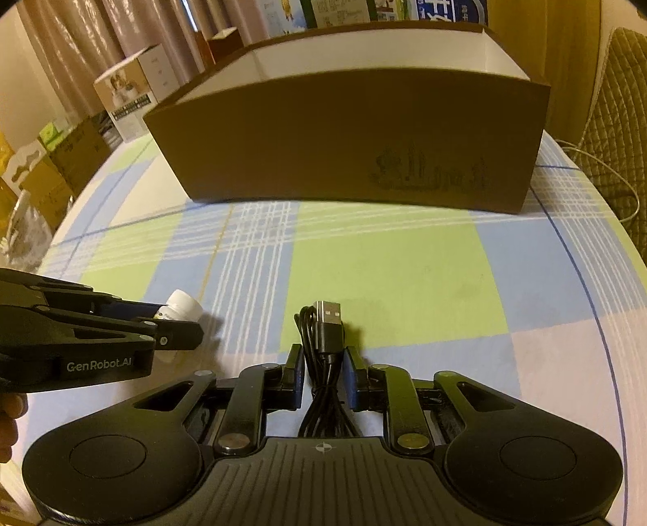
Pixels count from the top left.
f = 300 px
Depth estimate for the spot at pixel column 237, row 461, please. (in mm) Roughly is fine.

48

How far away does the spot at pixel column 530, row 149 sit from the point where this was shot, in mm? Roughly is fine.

168

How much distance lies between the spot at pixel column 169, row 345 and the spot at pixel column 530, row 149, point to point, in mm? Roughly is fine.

269

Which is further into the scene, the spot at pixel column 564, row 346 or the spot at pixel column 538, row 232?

spot at pixel column 538, row 232

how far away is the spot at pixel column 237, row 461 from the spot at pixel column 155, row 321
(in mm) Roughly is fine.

130

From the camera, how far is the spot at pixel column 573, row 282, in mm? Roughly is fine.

168

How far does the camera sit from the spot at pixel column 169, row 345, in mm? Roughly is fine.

161

